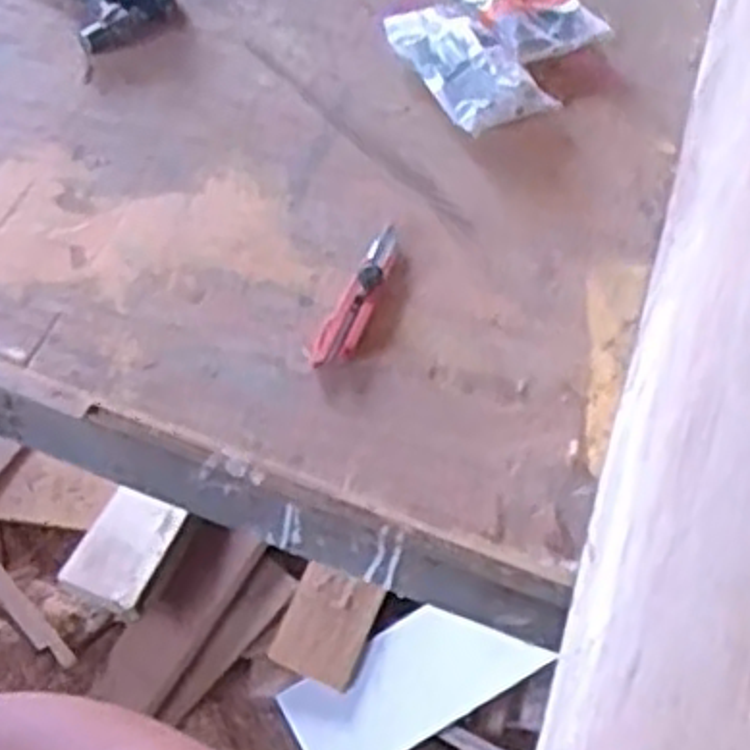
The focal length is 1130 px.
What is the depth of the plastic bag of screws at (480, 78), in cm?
111.6
